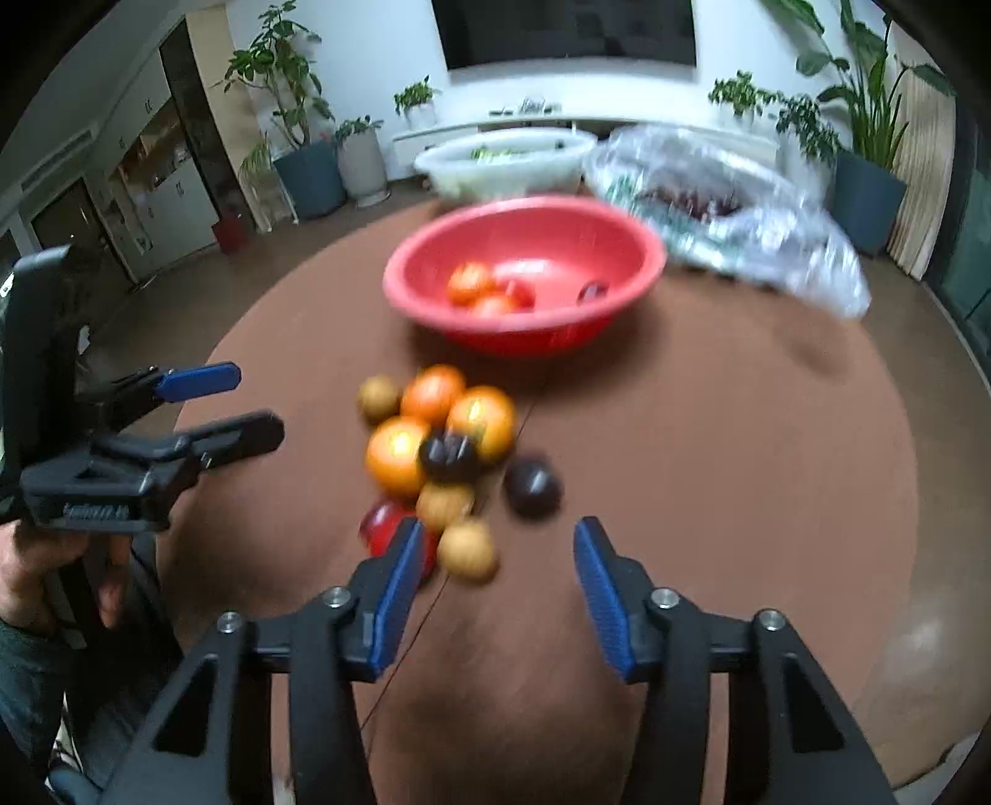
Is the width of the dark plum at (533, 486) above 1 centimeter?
Yes
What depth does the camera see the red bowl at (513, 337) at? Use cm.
20.4 centimeters
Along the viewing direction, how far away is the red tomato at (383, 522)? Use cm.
17.3 centimeters
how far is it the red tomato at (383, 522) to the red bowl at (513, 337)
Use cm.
11.9 centimeters
